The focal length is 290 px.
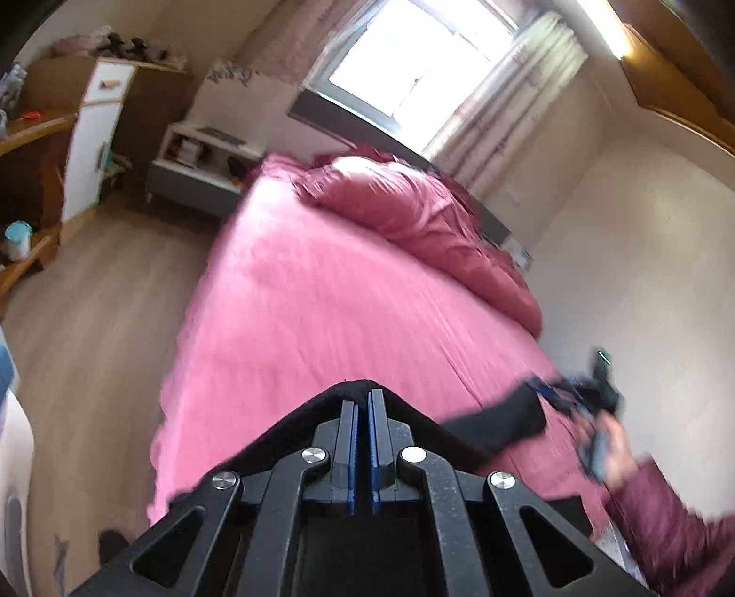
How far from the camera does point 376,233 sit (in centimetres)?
114.5

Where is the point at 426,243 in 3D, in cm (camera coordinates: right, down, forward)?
(25.6, -23.8, 121.4)

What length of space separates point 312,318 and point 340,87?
182.3 cm

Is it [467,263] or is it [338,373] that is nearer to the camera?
[338,373]

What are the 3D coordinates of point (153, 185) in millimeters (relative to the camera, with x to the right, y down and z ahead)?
(-1173, -650, 1181)

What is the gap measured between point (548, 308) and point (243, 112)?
2709 millimetres

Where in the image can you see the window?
[406, 71]

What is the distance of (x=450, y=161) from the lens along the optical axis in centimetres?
182.1

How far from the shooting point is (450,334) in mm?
765

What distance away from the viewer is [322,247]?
740mm

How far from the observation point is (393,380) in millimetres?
471

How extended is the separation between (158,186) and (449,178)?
185.4 cm

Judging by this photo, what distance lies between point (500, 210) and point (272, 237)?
2184 mm

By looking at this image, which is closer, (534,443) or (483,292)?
(534,443)

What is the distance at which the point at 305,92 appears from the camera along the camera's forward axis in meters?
1.378

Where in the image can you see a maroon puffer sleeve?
(675,526)

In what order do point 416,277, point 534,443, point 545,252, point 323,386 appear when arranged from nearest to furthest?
point 323,386 → point 534,443 → point 416,277 → point 545,252

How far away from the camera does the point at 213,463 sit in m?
0.218

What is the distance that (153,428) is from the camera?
54.2 centimetres
